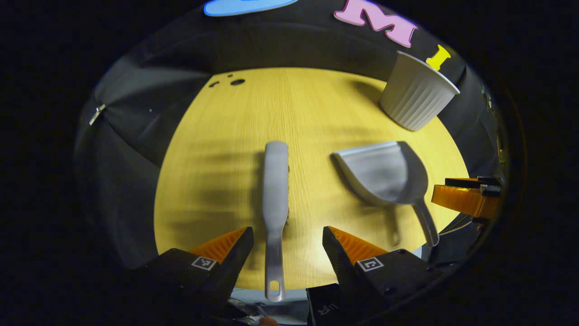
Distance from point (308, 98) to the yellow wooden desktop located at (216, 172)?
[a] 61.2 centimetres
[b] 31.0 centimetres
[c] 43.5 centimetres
b
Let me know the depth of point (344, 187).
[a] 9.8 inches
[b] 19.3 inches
a
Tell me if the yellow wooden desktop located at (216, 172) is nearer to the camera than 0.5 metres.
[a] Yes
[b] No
a
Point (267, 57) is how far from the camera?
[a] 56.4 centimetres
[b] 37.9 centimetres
b
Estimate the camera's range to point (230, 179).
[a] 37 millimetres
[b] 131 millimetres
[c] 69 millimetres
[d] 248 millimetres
d
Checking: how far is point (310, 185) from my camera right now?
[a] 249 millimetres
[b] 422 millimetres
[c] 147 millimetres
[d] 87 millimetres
a
